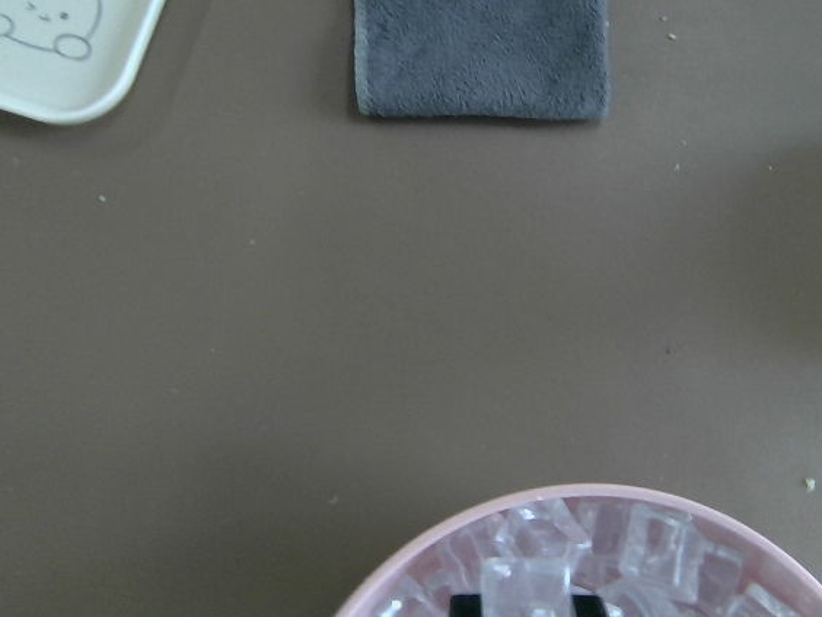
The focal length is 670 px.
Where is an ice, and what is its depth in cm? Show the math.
Position in the image: (516, 587)
Opposite edges: (481, 587), (569, 587)
Apparent span = 569 - 481 = 88 px
Real span: about 2.1 cm
Depth = focal length * real span / apparent span = 670 * 2.1 / 88 = 16.0 cm
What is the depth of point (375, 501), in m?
0.301
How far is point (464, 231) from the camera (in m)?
0.323
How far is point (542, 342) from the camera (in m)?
0.315
